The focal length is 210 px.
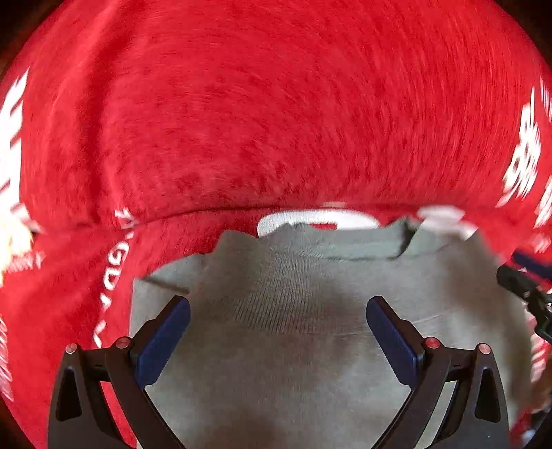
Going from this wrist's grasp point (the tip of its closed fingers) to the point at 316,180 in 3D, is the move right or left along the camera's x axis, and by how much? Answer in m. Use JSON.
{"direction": "right", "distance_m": 0.033}

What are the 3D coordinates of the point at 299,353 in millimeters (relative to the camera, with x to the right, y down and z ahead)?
(15, 80, 128)

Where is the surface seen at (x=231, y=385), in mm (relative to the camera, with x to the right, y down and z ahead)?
(-30, 96, 110)

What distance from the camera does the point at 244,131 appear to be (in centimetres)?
13.3

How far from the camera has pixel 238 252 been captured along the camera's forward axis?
0.176 metres

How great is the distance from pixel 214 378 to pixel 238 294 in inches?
2.56

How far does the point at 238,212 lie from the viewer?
22.2 cm

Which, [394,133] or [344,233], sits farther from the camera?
[344,233]

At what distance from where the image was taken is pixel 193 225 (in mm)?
221

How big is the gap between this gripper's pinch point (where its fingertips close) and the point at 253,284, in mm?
35

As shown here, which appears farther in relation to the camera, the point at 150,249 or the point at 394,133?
the point at 150,249

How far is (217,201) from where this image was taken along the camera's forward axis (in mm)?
194

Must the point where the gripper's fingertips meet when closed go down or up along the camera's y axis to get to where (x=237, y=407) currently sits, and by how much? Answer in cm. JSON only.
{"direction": "down", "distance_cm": 7.4}

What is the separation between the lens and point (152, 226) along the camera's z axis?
9.02 inches

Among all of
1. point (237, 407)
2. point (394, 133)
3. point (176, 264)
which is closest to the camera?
point (237, 407)

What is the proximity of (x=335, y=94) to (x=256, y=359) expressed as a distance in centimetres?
18.2

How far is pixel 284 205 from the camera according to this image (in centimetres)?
21.2

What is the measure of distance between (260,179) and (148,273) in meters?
0.149

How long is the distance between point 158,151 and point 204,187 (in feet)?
0.170

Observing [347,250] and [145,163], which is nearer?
[145,163]

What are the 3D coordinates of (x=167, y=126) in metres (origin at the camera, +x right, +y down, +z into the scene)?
(-0.080, -0.079, 0.125)

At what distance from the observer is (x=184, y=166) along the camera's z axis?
15.3cm

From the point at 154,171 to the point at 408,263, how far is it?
24.9 cm

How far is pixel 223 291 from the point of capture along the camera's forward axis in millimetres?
154

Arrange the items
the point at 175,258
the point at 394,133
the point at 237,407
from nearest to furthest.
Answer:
the point at 237,407
the point at 394,133
the point at 175,258

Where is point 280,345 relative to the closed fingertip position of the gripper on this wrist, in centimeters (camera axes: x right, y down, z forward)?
(0.2, 4.0, 0.1)

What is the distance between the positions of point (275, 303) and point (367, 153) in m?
0.135
